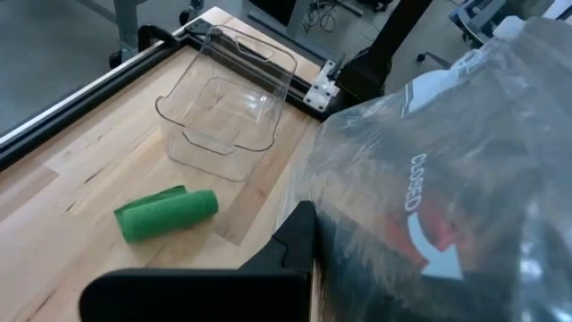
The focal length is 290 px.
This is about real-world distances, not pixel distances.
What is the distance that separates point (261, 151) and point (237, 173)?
0.225 feet

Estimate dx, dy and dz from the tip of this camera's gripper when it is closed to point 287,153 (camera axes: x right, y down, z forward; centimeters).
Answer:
(-1.1, -3.9, 44.1)

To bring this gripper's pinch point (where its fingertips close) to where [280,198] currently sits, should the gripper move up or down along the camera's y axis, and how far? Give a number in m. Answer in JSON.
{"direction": "down", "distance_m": 0.039}

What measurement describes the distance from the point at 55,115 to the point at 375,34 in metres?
2.872

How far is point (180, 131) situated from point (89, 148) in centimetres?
13.4

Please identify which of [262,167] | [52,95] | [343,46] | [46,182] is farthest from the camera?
[343,46]

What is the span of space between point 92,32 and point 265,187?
5.893ft

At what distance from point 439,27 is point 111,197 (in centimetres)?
363.4

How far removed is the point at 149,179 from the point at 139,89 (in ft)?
0.620

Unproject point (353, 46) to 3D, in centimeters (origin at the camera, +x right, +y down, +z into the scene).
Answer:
(56.9, -102.0, 250.1)

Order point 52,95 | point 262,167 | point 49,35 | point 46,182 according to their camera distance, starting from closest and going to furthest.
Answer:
point 46,182, point 262,167, point 52,95, point 49,35

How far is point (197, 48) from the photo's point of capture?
2.053 ft

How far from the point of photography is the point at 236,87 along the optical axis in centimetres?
60.5

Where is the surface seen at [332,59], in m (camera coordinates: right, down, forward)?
(0.345, -0.815, 2.257)

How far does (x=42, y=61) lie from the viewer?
57.44 inches

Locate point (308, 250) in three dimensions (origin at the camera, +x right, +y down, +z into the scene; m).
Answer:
(0.005, 0.020, 0.067)

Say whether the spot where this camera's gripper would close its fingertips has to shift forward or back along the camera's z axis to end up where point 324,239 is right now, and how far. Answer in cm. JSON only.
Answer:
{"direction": "back", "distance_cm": 2.7}

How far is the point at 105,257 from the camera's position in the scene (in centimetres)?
36.1

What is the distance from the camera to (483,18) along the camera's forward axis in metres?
2.104

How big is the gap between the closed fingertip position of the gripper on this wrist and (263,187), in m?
0.386

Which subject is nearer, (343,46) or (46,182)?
(46,182)

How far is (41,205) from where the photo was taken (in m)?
0.370

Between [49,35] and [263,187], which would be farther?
[49,35]

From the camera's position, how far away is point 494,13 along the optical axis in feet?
6.782

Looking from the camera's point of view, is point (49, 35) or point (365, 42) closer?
point (49, 35)

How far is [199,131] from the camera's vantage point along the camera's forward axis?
0.513 m

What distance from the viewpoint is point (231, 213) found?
44.7 cm
